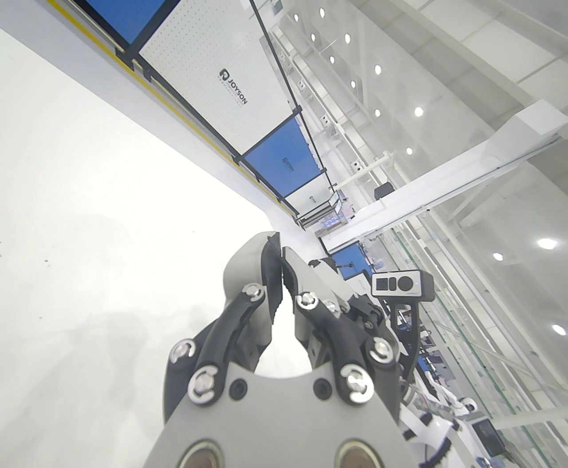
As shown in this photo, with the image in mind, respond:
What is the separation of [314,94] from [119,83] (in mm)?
5016

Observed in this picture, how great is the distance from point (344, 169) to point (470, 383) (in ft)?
18.44

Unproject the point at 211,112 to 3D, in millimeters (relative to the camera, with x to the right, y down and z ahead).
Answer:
(-642, -1299, 1916)

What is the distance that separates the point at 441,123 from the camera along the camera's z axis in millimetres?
3284

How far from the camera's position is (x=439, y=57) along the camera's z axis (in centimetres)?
277.9

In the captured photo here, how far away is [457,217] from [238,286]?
556.3 centimetres

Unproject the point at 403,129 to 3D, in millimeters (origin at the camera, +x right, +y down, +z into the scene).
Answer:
(2539, -2447, 4101)

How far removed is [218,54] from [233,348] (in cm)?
218.6

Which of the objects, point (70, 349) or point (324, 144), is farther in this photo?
point (324, 144)

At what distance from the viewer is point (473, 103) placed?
2.70 meters

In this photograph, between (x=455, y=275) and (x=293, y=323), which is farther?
(x=455, y=275)

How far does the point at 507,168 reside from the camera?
2.40 m

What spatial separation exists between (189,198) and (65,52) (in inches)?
62.16

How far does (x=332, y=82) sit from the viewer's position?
5.07 metres

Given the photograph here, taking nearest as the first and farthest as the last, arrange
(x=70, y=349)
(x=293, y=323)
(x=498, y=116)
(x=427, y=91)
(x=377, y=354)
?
(x=377, y=354) → (x=70, y=349) → (x=293, y=323) → (x=498, y=116) → (x=427, y=91)

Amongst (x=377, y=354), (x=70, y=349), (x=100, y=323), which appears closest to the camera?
(x=377, y=354)

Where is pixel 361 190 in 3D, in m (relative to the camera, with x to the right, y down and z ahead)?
(1.992, -1.391, 4.897)

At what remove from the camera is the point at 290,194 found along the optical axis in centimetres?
359.0

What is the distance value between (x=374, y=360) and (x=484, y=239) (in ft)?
17.65

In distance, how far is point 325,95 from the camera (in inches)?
199.90

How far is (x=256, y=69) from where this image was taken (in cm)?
172.7

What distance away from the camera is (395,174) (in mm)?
4661

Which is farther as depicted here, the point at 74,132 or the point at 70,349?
the point at 74,132
